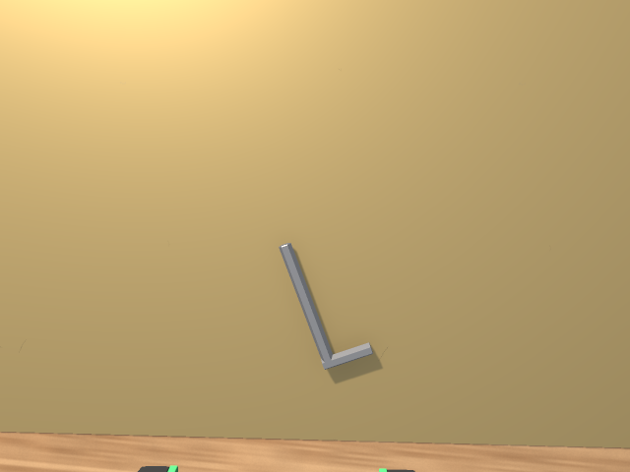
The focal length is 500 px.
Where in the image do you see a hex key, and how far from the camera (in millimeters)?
(314, 319), 248 millimeters

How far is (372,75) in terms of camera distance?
235 millimetres

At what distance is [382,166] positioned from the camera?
24.1 cm

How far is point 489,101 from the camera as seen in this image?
23.5 cm

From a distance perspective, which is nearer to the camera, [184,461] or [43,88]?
[43,88]

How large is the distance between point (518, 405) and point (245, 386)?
14.1cm

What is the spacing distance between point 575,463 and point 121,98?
29.5 centimetres

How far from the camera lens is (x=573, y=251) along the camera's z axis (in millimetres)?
244

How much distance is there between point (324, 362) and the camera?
252mm

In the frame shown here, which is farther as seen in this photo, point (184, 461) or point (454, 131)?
point (184, 461)

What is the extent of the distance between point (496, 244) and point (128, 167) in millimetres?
184

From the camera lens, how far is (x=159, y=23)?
23.5cm

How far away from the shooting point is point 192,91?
239 millimetres

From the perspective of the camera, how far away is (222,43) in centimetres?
23.5

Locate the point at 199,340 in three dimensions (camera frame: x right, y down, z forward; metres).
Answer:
(-0.060, 0.054, 0.258)

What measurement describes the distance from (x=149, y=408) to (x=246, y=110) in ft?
0.535

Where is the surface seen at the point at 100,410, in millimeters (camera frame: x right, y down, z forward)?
(-114, 93, 266)
